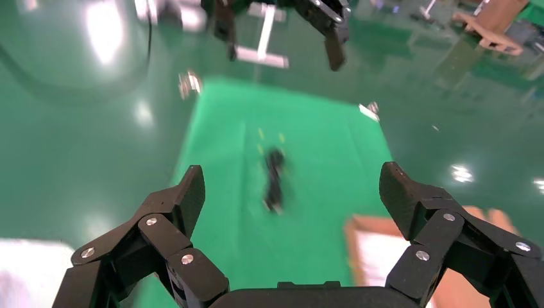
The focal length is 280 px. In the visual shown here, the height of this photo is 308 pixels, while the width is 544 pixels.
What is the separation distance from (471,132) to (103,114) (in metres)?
1.199

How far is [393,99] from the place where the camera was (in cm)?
103.9

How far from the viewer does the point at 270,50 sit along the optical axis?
1029 millimetres

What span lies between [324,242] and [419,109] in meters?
0.720

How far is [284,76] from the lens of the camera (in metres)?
0.943

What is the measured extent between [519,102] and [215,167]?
4.961ft

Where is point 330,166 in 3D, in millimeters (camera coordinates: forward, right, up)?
(728, 146, -24)

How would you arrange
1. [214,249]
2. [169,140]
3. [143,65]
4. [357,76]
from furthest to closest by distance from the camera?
1. [357,76]
2. [143,65]
3. [169,140]
4. [214,249]

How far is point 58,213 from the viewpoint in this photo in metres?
0.493

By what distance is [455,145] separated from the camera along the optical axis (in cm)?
94.6

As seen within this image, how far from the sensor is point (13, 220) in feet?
1.536

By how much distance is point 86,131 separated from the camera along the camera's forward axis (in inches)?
24.15

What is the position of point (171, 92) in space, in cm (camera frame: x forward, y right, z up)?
(75.5, -27.7, 17.4)

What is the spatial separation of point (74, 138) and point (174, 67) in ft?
1.146

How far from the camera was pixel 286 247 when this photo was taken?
56.4cm

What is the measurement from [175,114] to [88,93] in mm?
214

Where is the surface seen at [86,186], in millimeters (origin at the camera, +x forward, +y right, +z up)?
(537, -361, -57)

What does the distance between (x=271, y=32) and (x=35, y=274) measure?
104.1 cm

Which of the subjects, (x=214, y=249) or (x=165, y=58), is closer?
(x=214, y=249)

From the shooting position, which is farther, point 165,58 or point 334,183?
point 165,58

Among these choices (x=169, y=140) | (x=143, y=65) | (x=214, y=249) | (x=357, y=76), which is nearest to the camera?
(x=214, y=249)

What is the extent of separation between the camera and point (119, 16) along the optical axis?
950 mm

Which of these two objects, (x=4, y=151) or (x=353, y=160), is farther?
(x=353, y=160)
